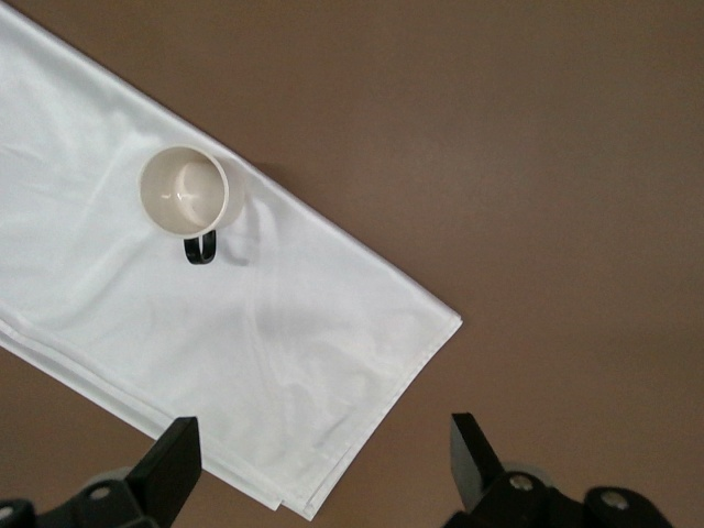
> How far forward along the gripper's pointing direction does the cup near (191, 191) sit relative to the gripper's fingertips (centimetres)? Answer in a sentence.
Moving straight along its axis, the tool tip reaches the level of the cup near (191, 191) after 36.6 centimetres.
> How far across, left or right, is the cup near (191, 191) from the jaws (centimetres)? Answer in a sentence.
The TCP must translate sideways to align with the cup near (191, 191), by 18.2 centimetres to the left.
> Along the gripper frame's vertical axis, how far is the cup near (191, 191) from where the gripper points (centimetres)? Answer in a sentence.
The TCP, moving up or down in the tool frame to center on the cup near (191, 191), needs to go 10.8 centimetres up.
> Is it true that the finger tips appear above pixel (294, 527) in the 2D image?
Yes.
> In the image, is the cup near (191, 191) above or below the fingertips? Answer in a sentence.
The cup near (191, 191) appears above the fingertips in the image.
